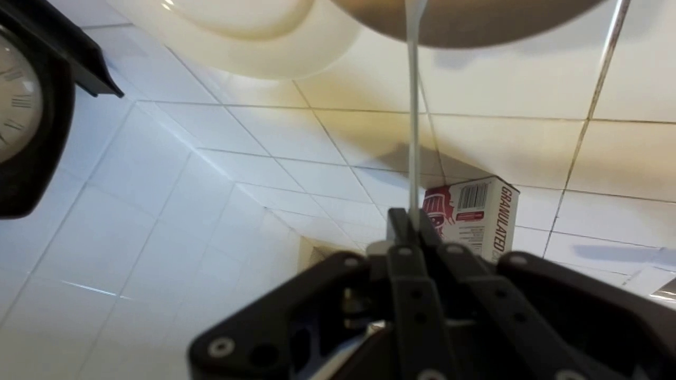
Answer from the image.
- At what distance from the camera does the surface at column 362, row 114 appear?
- 0.354 metres.
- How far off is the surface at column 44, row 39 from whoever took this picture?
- 0.342 metres.
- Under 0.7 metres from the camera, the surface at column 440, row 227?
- Yes.
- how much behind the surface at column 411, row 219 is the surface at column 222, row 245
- 0.507 metres.
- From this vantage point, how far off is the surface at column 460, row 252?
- 0.127 metres.
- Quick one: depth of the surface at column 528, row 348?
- 0.077 metres.
